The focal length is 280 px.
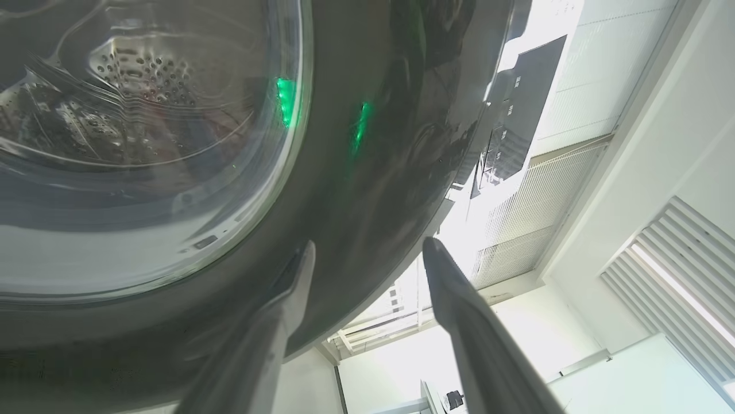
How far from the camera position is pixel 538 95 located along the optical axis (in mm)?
243
